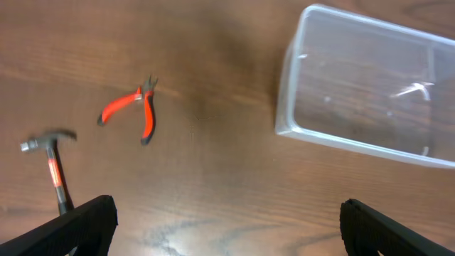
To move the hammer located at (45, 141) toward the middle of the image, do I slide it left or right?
right
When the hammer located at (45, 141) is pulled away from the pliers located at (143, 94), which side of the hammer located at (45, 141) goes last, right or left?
right
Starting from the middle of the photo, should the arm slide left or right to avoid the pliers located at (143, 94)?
right
